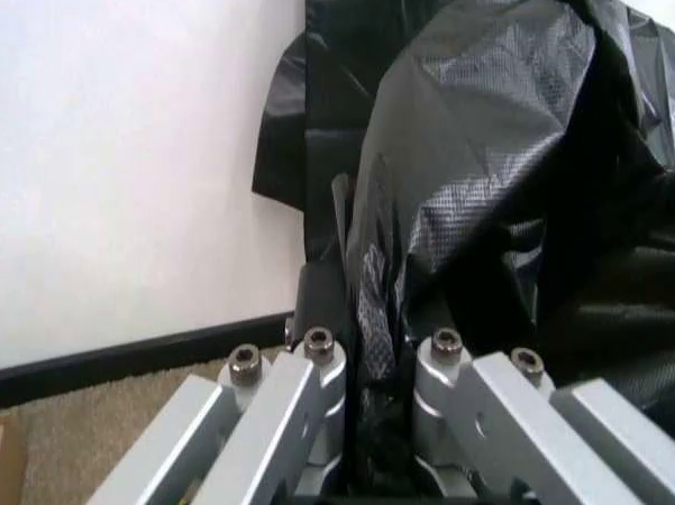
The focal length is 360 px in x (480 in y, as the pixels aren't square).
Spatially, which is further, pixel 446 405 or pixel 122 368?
pixel 122 368

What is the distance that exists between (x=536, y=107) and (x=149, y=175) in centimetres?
41.8

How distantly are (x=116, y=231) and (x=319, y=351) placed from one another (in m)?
0.436

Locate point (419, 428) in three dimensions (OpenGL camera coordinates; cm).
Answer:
(2.2, -3.5, -9.5)

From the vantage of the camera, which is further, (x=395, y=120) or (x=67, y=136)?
(x=67, y=136)

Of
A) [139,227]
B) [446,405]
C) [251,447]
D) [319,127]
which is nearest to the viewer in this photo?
[251,447]

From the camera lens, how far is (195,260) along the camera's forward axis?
1.609ft

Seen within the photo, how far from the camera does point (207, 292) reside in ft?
1.706

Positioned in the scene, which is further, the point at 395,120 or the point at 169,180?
the point at 169,180

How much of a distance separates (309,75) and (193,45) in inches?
5.28

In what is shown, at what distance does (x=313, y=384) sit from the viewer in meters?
0.083

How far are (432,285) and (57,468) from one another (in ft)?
1.809

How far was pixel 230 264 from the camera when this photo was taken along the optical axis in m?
0.512

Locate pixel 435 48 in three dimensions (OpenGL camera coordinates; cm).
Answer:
(3.4, 5.3, -12.6)

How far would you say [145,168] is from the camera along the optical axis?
0.414m

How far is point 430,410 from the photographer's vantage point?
91 mm

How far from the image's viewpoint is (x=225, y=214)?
1.560 ft

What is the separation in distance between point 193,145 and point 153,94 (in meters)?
0.058

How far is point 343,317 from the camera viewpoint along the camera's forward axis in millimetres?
103

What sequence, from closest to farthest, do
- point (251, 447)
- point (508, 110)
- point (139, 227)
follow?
point (251, 447) → point (508, 110) → point (139, 227)

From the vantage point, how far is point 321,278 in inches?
4.64

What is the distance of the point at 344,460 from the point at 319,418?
0.071ft

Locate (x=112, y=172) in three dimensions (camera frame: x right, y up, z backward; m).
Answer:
(-0.254, 0.068, -0.402)
